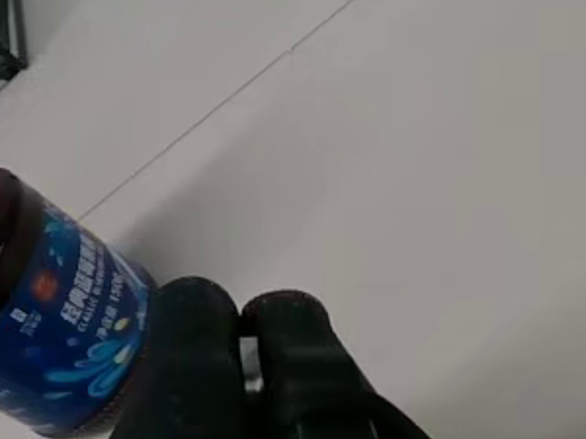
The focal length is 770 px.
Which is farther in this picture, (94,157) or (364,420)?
(94,157)

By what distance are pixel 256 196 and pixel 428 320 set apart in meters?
0.080

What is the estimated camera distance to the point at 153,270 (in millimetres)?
246

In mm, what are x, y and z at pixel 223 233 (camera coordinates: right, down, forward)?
(-22, 4, 238)

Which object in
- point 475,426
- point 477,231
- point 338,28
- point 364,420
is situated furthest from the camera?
point 338,28

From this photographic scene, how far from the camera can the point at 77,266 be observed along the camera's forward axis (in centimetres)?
19.6

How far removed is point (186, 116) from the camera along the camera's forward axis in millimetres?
289

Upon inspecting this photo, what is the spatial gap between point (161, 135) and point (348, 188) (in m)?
0.099

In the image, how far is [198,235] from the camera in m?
0.244

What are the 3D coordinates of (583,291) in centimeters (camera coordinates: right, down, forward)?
(5.7, 1.5, 16.4)

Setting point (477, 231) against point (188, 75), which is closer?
point (477, 231)

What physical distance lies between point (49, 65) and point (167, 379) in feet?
1.180

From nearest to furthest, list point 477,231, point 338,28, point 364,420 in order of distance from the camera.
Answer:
1. point 364,420
2. point 477,231
3. point 338,28

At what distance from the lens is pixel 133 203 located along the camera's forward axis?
27.5cm

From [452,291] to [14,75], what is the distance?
0.321 metres

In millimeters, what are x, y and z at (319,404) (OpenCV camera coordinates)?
(2, 17, 70)

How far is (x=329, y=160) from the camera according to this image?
23.1cm

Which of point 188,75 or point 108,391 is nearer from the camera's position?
point 108,391

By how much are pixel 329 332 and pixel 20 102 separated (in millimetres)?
349

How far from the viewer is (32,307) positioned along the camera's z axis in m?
0.184

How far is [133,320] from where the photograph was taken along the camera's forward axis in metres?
0.210

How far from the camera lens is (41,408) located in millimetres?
200

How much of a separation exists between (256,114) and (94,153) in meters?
0.086
